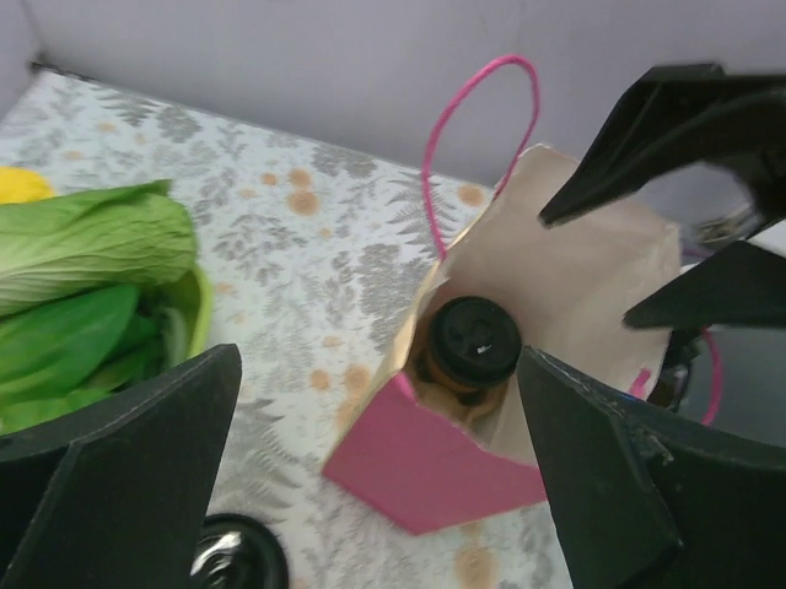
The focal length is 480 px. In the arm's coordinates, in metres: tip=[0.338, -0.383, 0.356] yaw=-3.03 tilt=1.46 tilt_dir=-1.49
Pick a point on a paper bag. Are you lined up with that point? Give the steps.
Paper bag: at (435, 473)
Spot straight below the gripper: (298, 522)
Gap right in the image ≈ 0.067 m
Gap up in the image ≈ 0.004 m
Image right, in the arm's axes = (cos(yaw), sin(yaw)) = (cos(-3.03), sin(-3.03)) = (-0.994, -0.111)
Image up, in the arm's axes = (-sin(yaw), cos(yaw)) = (0.111, -0.994)
Move = gap right × image right + gap up × image up = 0.067 × (-0.994, -0.111) + 0.004 × (0.111, -0.994) = (-0.066, -0.011) m
New position = tip + move = (0.338, -0.383) + (-0.066, -0.011) = (0.272, -0.394) m
Distance to move = √((-0.066)² + (-0.011)²) = 0.067 m
Lined up (within 0.02 m)? 0.067 ≥ 0.02, so no
